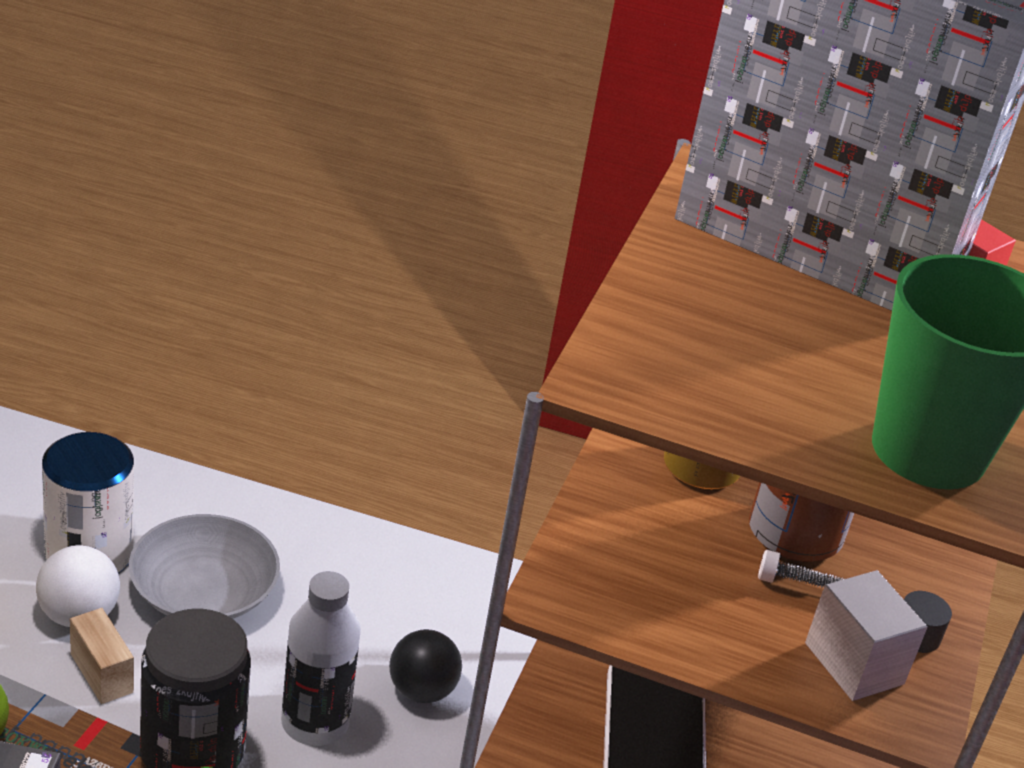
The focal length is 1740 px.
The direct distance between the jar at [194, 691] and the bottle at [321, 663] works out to 0.10 m.
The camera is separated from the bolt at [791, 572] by 1.08 m.
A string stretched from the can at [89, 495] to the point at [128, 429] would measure 1.22 m.
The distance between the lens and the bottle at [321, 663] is 1.31 m.
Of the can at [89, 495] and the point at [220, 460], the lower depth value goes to the can at [89, 495].
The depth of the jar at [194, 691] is 1.25 m.
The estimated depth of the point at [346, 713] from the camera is 1.37 m.
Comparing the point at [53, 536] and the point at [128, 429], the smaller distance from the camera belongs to the point at [53, 536].
